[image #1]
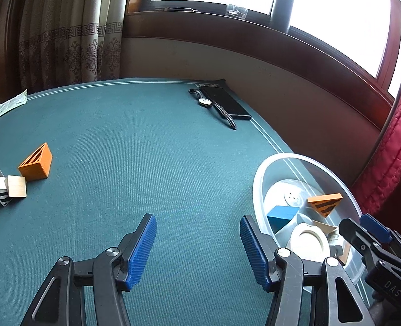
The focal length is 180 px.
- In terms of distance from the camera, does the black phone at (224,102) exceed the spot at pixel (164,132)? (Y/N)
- Y
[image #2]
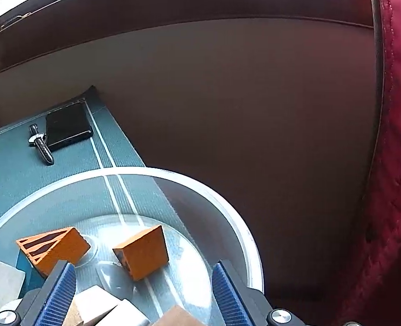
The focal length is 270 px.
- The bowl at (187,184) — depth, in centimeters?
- 21.3cm
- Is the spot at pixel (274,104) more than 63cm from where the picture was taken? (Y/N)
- N
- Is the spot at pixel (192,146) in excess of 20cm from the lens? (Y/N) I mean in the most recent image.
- Y
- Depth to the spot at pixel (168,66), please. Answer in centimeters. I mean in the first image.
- 56.5cm
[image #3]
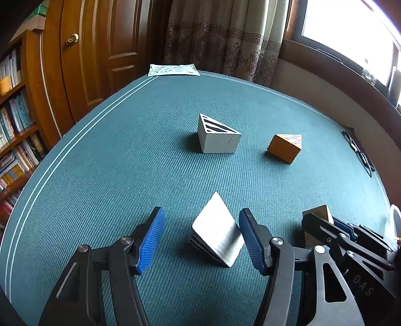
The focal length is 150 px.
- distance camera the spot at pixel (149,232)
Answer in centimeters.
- 8.4cm
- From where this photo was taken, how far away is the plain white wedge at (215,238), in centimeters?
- 9.1cm
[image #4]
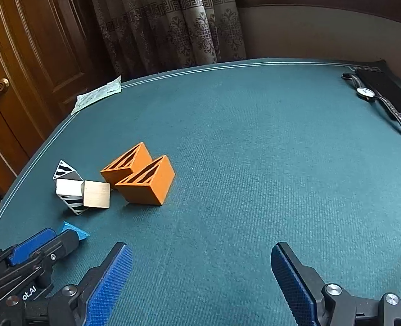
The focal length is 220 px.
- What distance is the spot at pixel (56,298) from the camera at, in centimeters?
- 5.9cm
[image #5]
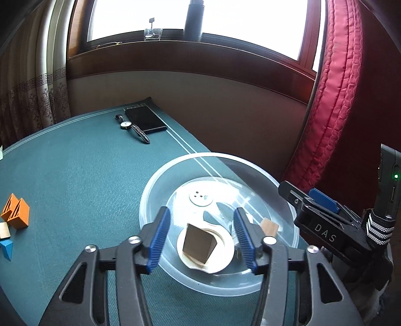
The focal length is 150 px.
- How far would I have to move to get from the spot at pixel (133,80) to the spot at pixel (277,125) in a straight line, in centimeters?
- 56.9cm
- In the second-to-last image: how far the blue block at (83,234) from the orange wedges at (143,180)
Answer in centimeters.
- 8.1cm
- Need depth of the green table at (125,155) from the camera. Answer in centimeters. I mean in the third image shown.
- 16.0cm
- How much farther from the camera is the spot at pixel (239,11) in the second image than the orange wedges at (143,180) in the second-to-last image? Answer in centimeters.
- 20.5cm
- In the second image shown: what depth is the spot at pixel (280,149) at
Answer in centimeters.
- 51.8cm
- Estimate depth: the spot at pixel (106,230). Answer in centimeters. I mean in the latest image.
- 16.7cm
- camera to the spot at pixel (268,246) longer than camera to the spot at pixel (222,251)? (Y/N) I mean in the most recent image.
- N
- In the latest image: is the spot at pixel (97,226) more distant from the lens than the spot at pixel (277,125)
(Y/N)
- N
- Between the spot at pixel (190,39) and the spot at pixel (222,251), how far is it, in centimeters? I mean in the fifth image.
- 59.0cm
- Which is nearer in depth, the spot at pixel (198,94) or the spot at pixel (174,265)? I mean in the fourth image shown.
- the spot at pixel (174,265)
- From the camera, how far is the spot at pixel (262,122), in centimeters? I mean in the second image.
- 50.0cm
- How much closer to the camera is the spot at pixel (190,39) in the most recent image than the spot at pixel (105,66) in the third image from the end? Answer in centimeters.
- 21.7cm
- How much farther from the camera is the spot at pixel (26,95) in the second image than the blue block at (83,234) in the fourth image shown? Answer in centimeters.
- 40.3cm
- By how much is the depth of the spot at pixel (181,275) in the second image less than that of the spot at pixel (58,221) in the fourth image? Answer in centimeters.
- 4.8cm
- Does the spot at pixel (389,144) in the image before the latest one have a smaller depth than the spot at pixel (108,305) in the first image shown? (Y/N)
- N
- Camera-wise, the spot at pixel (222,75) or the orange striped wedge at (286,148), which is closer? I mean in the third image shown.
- the orange striped wedge at (286,148)
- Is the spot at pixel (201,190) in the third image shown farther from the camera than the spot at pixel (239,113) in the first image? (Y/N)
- N
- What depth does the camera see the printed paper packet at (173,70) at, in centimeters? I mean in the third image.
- 37.1cm
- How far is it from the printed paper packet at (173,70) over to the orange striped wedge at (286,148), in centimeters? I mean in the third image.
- 37.3cm
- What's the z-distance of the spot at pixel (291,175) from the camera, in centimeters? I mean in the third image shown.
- 17.4cm
